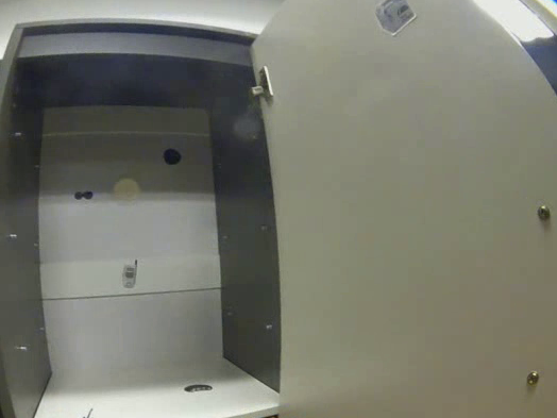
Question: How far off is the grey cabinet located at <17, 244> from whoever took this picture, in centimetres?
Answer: Around 34.2 centimetres.

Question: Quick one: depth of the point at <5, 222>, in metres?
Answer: I'd say 0.296 metres.

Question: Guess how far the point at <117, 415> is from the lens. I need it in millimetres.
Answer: That's 314 millimetres.

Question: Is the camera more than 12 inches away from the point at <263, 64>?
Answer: yes

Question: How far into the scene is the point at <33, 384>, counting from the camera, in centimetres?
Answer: That's 30.0 centimetres.

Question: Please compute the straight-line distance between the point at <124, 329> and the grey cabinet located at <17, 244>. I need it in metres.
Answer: Looks like 0.285 metres.

